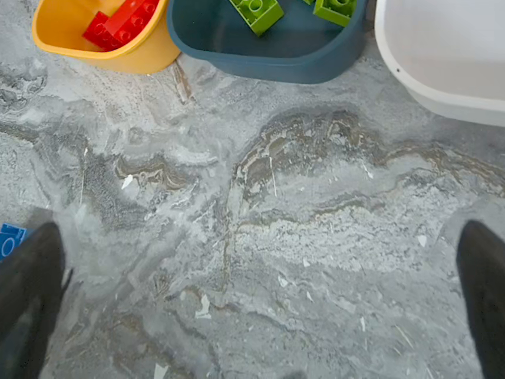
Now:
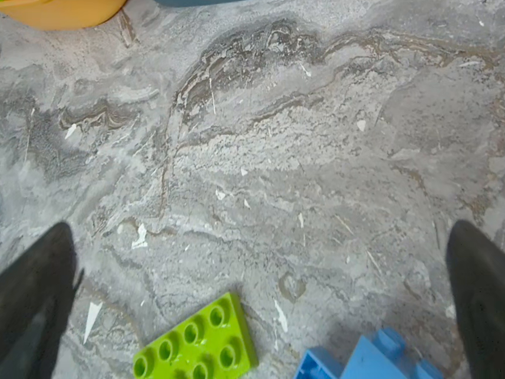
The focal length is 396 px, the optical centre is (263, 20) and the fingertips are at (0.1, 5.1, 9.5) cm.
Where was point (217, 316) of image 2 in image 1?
out of view
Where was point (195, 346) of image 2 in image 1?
out of view
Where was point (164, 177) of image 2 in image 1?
[226, 252]
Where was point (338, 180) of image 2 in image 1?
[399, 291]
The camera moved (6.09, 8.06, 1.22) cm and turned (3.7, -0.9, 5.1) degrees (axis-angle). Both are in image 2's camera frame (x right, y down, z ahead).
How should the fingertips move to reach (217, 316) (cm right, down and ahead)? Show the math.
In image 1: out of view, so can't triangulate
Depth ≈ 20.5 cm
Right of the camera ≈ -2.4 cm
Down from the camera ≈ 14.3 cm
Offset = (right, down, depth) - fingertips = (-2.4, 14.3, 20.5) - (0.1, 5.1, 9.5) = (-2.5, 9.2, 11.0) cm
Between the fingers? no
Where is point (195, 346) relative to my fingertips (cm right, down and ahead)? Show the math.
In image 1: out of view, so can't triangulate
Depth ≈ 20.4 cm
Right of the camera ≈ -3.5 cm
Down from the camera ≈ 15.7 cm
Offset = (right, down, depth) - fingertips = (-3.5, 15.7, 20.4) - (0.1, 5.1, 9.5) = (-3.6, 10.6, 10.9) cm
Between the fingers? no
